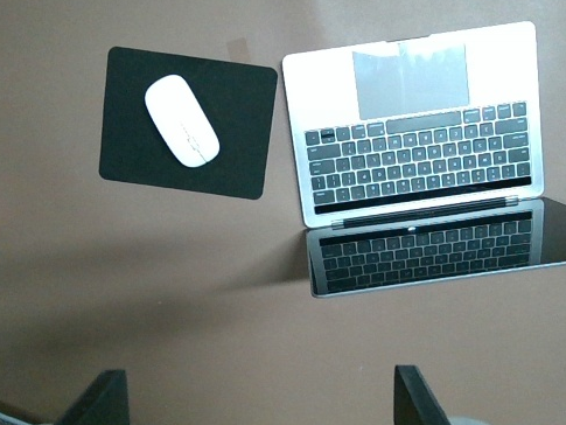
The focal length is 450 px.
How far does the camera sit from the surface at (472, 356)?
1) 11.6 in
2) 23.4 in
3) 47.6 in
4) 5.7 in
2)
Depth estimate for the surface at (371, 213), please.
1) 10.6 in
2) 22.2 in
2)
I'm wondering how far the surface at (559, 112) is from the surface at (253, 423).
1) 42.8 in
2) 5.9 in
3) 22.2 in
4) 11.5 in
3)
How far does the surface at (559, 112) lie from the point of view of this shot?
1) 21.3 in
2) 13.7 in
1)
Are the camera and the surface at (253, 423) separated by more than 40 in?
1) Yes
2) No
2)
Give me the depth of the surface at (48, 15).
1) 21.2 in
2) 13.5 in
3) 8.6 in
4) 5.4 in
1)
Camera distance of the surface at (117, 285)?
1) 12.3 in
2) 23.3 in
2)
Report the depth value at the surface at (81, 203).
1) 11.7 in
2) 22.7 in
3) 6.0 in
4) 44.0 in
2)
